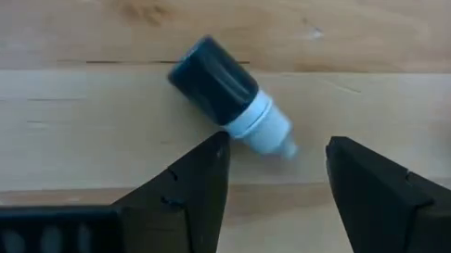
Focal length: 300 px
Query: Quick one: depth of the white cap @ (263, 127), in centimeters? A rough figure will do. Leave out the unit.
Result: 10
